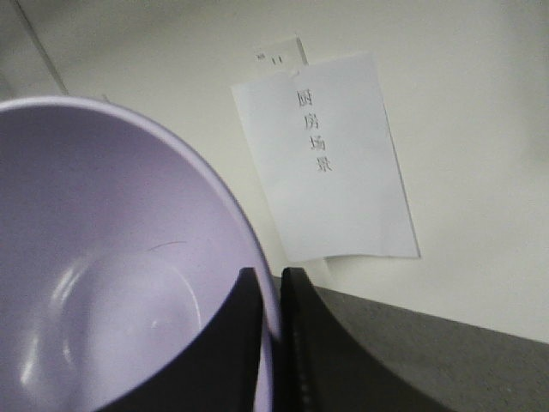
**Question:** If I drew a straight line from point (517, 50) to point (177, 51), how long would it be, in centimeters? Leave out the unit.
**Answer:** 50.8

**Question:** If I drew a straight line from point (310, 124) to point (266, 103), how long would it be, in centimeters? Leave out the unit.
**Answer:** 6.9

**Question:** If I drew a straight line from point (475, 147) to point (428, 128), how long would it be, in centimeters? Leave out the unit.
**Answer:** 5.6

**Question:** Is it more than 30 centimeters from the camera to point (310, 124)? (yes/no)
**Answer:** Yes.

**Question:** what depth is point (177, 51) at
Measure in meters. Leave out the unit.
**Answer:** 0.714

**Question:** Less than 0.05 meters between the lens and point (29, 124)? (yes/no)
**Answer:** No.

